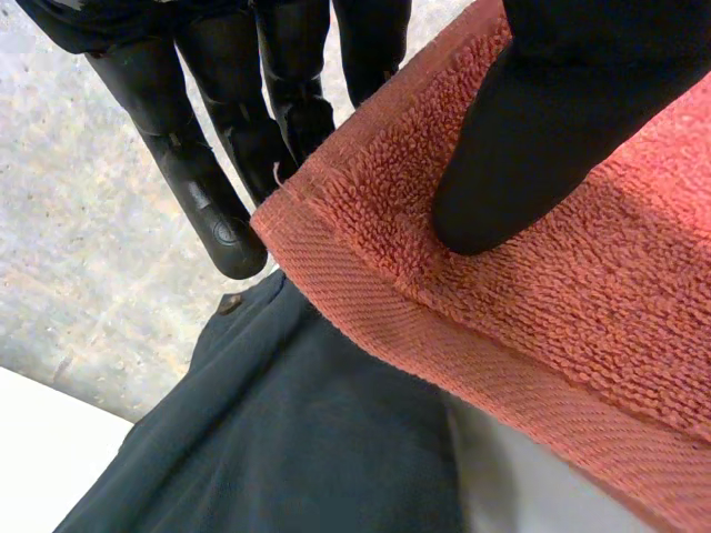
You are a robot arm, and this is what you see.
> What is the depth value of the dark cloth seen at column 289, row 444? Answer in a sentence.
From the viewpoint of this photo, the dark cloth seen at column 289, row 444 is 6.5 in away.
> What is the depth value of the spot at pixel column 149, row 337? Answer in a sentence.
From the viewpoint of this photo, the spot at pixel column 149, row 337 is 21.5 in away.
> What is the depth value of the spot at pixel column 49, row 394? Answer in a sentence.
From the viewpoint of this photo, the spot at pixel column 49, row 394 is 19.4 in away.
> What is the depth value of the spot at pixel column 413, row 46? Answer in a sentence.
From the viewpoint of this photo, the spot at pixel column 413, row 46 is 23.1 in away.
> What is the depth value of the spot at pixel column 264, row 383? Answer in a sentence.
From the viewpoint of this photo, the spot at pixel column 264, row 383 is 7.6 in away.
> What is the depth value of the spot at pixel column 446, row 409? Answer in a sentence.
From the viewpoint of this photo, the spot at pixel column 446, row 409 is 7.1 in away.
